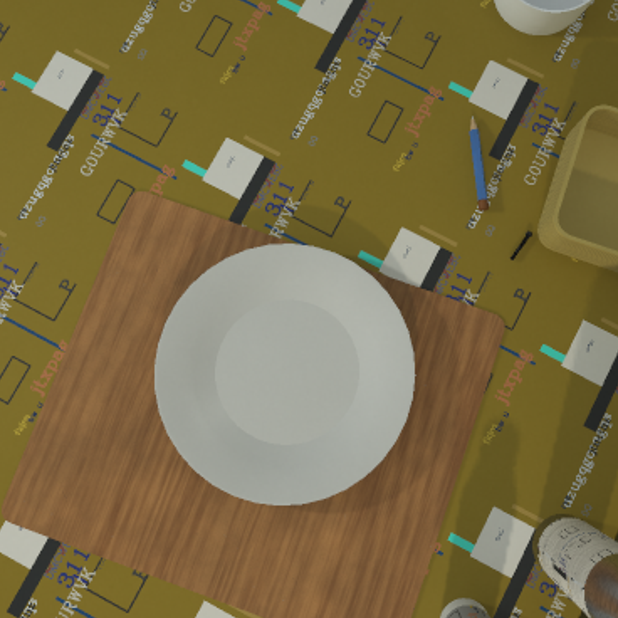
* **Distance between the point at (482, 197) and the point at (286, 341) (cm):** 23
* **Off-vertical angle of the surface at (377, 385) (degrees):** 70
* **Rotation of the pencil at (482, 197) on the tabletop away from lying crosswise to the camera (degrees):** 85
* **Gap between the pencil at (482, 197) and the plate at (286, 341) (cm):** 13
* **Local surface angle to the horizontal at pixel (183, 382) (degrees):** 22
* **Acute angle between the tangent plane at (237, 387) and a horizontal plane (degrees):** 0
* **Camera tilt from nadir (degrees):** 9
